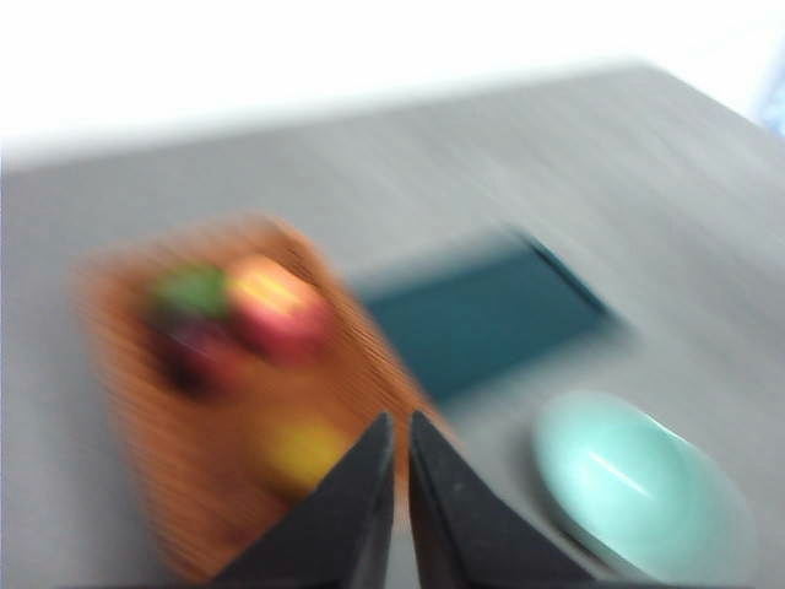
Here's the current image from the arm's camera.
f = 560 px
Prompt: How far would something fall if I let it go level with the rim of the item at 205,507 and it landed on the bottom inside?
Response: 57 millimetres

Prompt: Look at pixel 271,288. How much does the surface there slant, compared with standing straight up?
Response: 84°

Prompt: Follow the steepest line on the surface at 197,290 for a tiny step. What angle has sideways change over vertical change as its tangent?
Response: 82°

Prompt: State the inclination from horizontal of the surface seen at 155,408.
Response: 68°

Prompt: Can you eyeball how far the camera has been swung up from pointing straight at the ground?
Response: 44°

